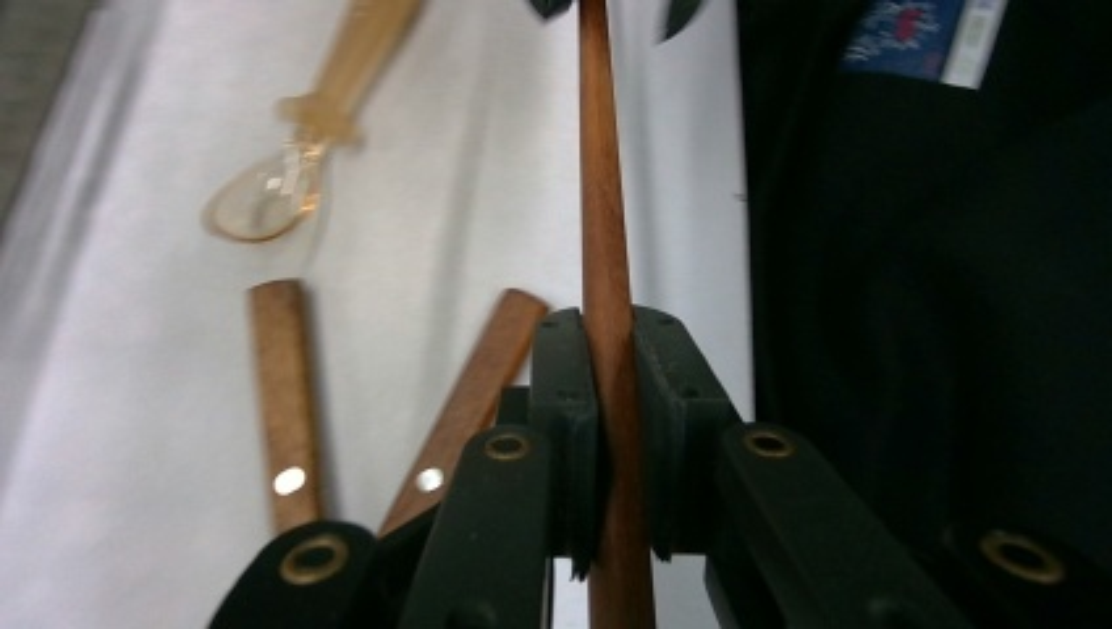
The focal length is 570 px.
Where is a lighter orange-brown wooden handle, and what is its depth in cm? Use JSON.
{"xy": [279, 313], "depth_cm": 17.0}
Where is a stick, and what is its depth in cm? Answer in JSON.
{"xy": [620, 583], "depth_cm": 7.5}
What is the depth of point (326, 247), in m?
0.19
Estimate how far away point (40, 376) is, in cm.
17.1
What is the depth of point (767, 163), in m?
0.26
